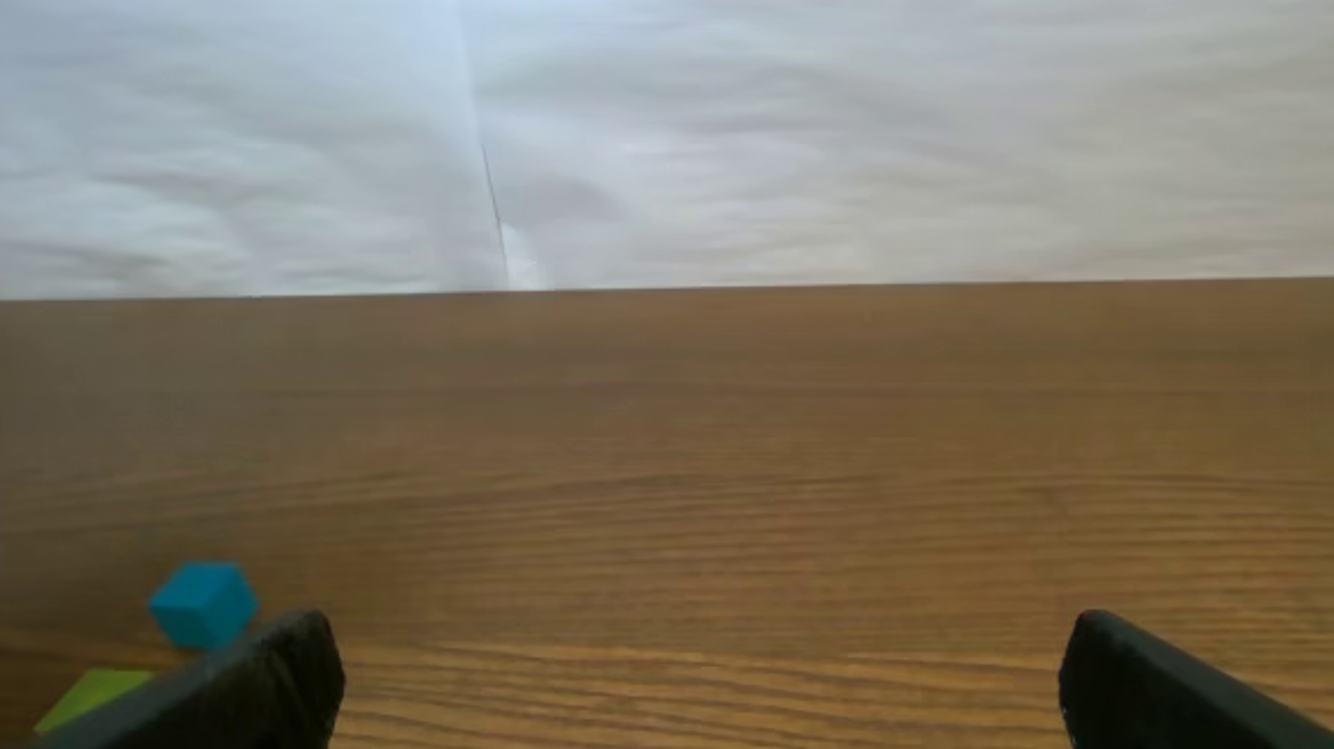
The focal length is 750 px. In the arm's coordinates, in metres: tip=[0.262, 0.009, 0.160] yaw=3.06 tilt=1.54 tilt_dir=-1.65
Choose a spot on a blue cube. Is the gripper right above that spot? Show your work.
Blue cube: pixel (202, 605)
Where the gripper would land: below the image
Error right in the image ≈ -0.224 m
Error up in the image ≈ 0.161 m
Image right, in the arm's axes = (cos(yaw), sin(yaw)) = (cos(3.06), sin(3.06)) = (-0.997, 0.082)
Image up, in the arm's axes = (-sin(yaw), cos(yaw)) = (-0.082, -0.997)
Move = error right × image right + error up × image up = -0.224 × (-0.997, 0.082) + 0.161 × (-0.082, -0.997) = (0.210, -0.179) m
New position = tip + move = (0.262, 0.009) + (0.210, -0.179) = (0.472, -0.170) m
Length of the move = √(0.210² + (-0.179)²) = 0.276 m
Lined up (within 0.02 m)? 0.276 ≥ 0.02, so no
